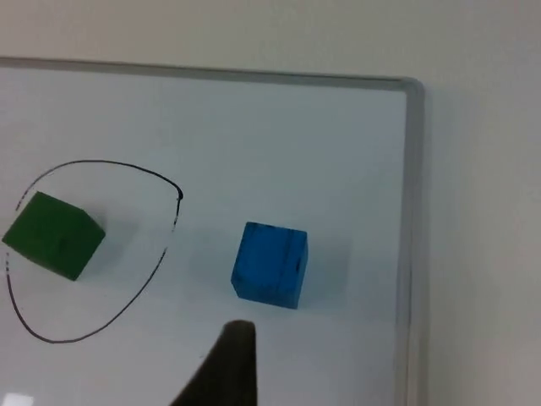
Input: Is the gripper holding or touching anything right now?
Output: No, nothing that I can see
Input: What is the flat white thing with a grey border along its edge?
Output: A whiteboard
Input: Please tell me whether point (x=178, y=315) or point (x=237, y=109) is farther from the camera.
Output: point (x=237, y=109)
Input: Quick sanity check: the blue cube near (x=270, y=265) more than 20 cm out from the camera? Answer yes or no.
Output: Yes.
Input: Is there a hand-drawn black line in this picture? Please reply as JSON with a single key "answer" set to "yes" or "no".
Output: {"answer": "yes"}
